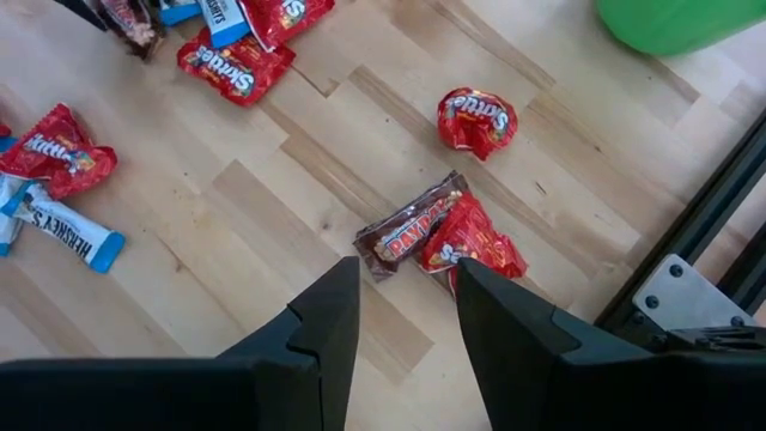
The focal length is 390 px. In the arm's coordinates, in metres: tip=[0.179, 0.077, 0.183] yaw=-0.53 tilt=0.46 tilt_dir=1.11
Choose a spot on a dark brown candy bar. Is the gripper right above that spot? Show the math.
Dark brown candy bar: pixel (391, 238)
Going straight down, the gripper lands at: (402, 261)
Gap right in the picture ≈ -0.007 m
Gap up in the picture ≈ 0.017 m
Picture right, in the arm's axes = (cos(yaw), sin(yaw)) = (cos(-0.53), sin(-0.53)) = (0.863, -0.506)
Picture up, in the arm's axes = (-sin(yaw), cos(yaw)) = (0.506, 0.863)
Move = gap right * picture right + gap up * picture up = -0.007 * (0.863, -0.506) + 0.017 * (0.506, 0.863) = (0.003, 0.018) m
Goal = tip + move = (0.179, 0.077) + (0.003, 0.018) = (0.182, 0.095) m
Length of the move = sqrt(0.003^2 + 0.018^2) = 0.018 m
Lined up (within 0.02 m)? 0.018 < 0.02, so yes
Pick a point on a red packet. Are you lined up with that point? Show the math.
Red packet: pixel (241, 70)
Going straight down, the gripper lands at: (402, 261)
Gap right in the picture ≈ -0.133 m
Gap up in the picture ≈ 0.155 m
Picture right, in the arm's axes = (cos(yaw), sin(yaw)) = (cos(-0.53), sin(-0.53)) = (0.863, -0.506)
Picture up, in the arm's axes = (-sin(yaw), cos(yaw)) = (0.506, 0.863)
Move = gap right * picture right + gap up * picture up = -0.133 * (0.863, -0.506) + 0.155 * (0.506, 0.863) = (-0.036, 0.201) m
Goal = tip + move = (0.179, 0.077) + (-0.036, 0.201) = (0.143, 0.278) m
Length of the move = sqrt((-0.036)^2 + 0.201^2) = 0.204 m
Lined up (within 0.02 m)? 0.204 >= 0.02, so no
